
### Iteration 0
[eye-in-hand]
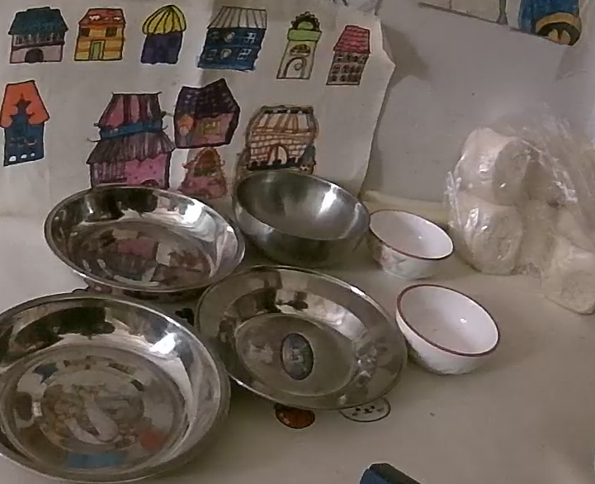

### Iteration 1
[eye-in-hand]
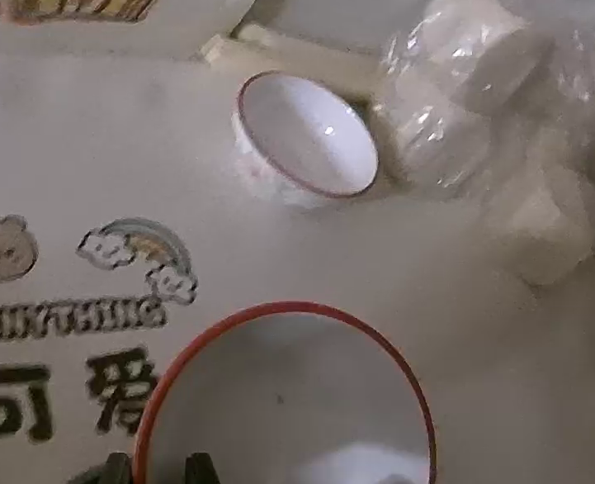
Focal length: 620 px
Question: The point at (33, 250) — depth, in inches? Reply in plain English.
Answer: Depth: 10.5 inches.

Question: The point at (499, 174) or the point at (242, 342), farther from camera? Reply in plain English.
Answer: The point at (499, 174), I'd say.

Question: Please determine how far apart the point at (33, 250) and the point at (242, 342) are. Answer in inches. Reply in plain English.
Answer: The distance is about 5.9 inches.

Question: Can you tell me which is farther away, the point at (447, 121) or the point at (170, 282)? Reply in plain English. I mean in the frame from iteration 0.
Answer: The point at (447, 121).

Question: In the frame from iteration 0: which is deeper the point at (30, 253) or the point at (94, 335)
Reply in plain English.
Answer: It would be the point at (30, 253).

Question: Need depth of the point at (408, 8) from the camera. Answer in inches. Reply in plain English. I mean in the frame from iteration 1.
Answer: It's roughly 16.8 inches from the lens.

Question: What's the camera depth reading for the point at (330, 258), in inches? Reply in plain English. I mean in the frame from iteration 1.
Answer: The depth is 14.2 inches.

